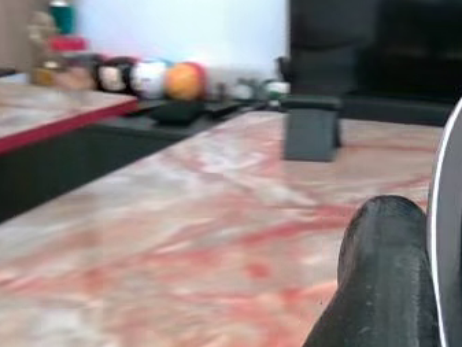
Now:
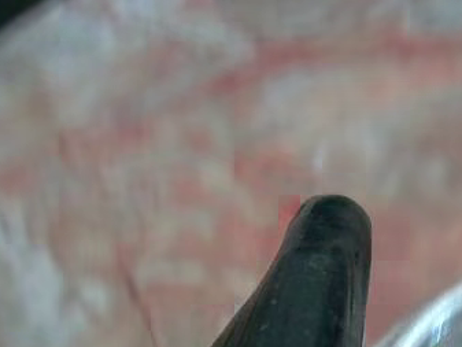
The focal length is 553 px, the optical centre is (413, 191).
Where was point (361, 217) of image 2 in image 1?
on the gripper
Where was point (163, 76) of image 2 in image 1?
[235, 219]
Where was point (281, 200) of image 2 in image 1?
hidden
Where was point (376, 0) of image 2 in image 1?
[420, 184]
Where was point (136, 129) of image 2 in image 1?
[206, 256]
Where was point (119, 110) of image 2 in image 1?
[195, 240]
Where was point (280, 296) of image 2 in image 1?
on the gripper
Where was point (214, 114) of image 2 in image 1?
[274, 253]
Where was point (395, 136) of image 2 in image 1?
hidden
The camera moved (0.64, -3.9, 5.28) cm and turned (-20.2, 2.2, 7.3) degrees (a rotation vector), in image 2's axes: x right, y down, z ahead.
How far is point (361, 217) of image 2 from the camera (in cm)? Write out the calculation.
In image 1: it moves with the camera, so can't triangulate
Depth by eye: about 10.0 cm
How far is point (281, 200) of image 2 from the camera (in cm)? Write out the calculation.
In image 1: hidden, so can't triangulate
Depth by eye: about 32.1 cm
